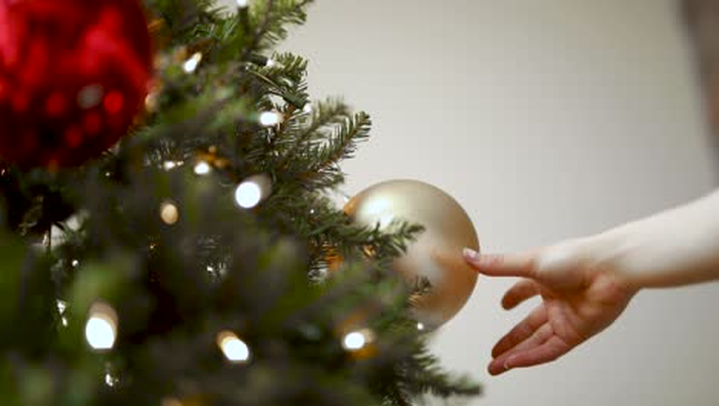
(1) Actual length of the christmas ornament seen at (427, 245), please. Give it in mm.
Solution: I'd say 140 mm.
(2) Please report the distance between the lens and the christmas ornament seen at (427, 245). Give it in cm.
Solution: Estimated at 110.4 cm.
